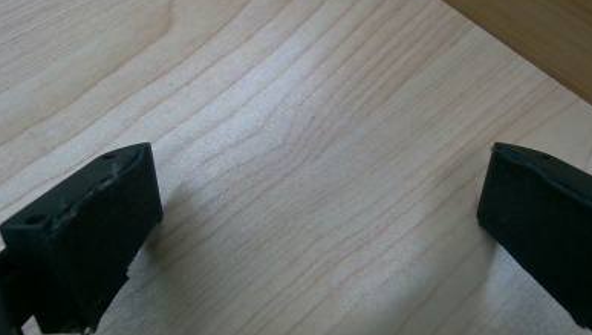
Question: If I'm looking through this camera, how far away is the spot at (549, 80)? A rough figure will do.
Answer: 11 cm.

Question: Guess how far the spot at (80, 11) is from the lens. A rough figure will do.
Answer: 12 cm.

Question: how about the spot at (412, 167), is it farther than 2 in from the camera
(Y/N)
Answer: Y.

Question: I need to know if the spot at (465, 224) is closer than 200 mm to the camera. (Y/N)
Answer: Y.

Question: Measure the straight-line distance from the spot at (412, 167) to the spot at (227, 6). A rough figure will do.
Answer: 9 cm.

